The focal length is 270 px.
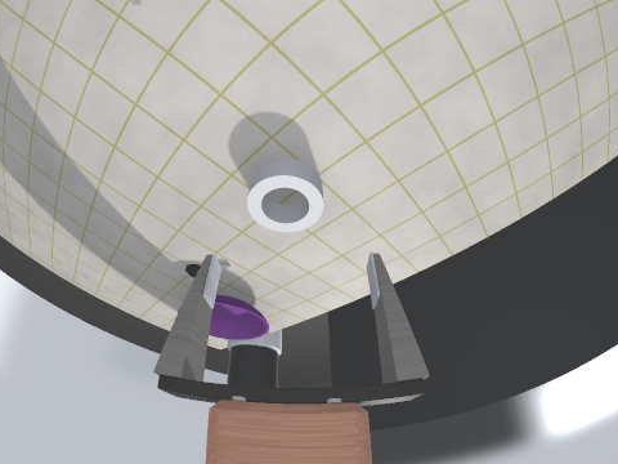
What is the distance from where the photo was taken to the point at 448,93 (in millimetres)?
136

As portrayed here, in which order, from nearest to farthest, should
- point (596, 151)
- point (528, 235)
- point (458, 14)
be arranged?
1. point (458, 14)
2. point (596, 151)
3. point (528, 235)

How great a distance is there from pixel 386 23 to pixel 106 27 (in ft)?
0.520

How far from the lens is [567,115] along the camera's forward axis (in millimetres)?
130

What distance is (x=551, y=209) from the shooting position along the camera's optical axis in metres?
0.458

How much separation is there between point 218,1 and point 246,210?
148 mm

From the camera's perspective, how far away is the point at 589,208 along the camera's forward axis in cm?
38.1

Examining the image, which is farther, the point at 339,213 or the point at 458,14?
the point at 339,213

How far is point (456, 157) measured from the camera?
0.560ft

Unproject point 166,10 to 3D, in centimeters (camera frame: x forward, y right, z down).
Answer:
(9.8, -7.7, -11.6)

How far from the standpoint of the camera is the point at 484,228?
0.227m

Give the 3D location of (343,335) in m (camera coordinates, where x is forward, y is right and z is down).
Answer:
(0.726, 0.093, 0.289)

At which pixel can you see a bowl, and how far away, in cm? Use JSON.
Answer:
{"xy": [236, 320], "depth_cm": 35.1}

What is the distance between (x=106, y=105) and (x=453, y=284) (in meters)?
0.678

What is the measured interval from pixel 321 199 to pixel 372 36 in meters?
0.104

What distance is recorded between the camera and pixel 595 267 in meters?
0.331

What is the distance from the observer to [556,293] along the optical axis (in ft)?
1.250

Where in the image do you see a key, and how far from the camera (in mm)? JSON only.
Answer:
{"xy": [193, 268], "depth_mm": 262}
